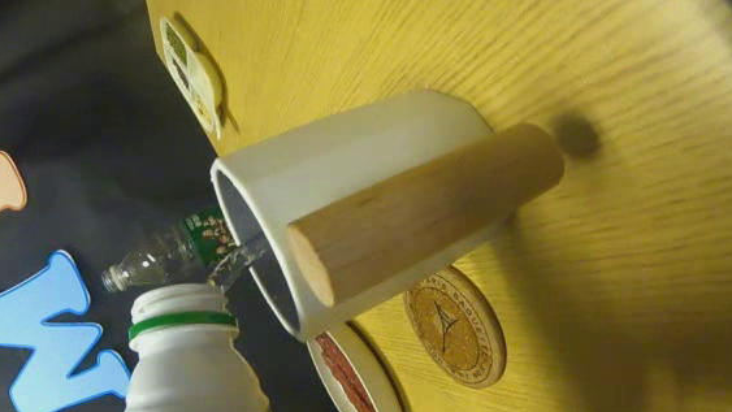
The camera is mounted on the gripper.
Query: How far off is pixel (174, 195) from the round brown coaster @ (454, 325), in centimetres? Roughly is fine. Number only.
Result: 74
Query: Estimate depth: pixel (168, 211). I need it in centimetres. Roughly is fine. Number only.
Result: 79
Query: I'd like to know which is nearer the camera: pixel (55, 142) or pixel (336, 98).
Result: pixel (336, 98)
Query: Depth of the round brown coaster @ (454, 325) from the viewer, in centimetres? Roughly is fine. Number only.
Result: 21
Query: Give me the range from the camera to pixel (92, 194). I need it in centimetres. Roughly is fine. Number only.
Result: 76
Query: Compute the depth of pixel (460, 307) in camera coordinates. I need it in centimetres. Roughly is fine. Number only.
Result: 19
